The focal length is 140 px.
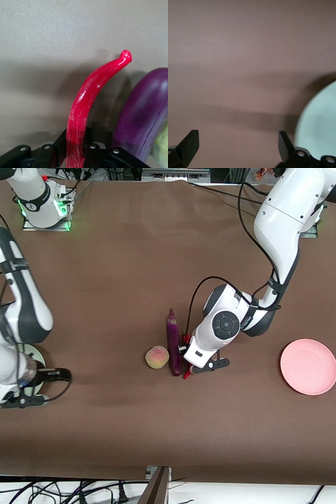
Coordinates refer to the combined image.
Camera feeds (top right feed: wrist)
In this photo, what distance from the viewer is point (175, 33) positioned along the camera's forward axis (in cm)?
23.9

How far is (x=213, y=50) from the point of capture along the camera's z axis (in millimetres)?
236

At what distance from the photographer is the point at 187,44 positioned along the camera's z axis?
23.9 cm

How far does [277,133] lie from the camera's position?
0.244 metres

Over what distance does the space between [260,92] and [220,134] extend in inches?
4.48

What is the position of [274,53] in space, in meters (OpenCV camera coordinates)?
(0.038, -0.050, 0.226)

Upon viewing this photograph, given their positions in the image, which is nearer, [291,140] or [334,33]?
[334,33]

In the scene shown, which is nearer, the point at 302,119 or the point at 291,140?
the point at 302,119

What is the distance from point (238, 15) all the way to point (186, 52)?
4.44 inches

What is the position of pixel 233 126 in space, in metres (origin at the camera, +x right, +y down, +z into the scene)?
(-0.036, 0.079, 0.251)

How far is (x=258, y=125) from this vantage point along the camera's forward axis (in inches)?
9.68

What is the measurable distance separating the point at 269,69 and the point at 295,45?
0.186 ft

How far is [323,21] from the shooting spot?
212mm

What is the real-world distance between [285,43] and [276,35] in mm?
20

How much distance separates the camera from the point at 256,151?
0.254 meters

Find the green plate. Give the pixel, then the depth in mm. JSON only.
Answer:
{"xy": [331, 119], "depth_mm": 225}

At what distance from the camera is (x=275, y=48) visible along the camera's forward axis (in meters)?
0.224
